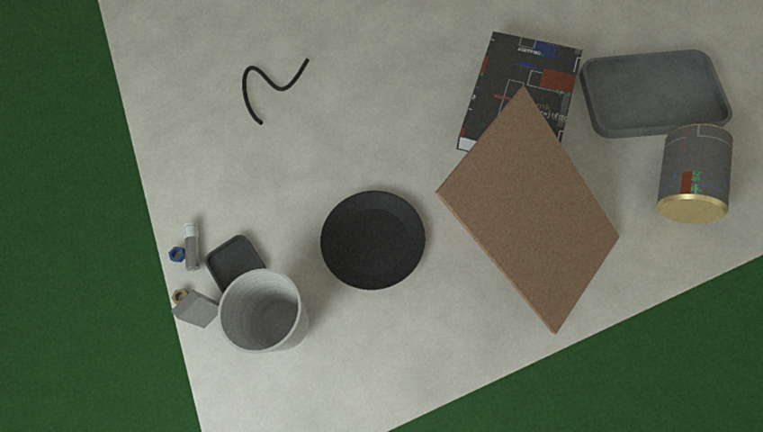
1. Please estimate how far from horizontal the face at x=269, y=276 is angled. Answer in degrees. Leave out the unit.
82
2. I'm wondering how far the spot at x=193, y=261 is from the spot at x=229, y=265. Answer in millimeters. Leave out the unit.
46
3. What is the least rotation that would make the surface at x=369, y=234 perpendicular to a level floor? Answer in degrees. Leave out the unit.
90
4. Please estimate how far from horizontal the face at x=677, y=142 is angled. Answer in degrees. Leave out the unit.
61
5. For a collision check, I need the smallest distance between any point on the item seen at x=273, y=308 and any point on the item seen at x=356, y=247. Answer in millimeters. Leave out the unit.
54
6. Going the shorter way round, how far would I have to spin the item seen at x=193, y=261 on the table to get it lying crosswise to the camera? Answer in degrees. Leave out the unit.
78
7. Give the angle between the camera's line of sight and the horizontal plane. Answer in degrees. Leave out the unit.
67
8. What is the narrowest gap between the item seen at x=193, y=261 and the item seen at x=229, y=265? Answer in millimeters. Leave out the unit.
8
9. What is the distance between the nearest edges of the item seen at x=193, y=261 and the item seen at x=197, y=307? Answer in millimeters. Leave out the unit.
53
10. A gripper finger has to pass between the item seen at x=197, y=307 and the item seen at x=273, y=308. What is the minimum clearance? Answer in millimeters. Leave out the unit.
43
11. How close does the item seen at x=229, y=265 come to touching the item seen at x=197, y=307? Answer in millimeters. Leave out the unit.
13
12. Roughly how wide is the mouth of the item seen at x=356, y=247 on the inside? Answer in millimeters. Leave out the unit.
139
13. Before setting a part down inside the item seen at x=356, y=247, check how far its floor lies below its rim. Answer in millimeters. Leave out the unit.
11
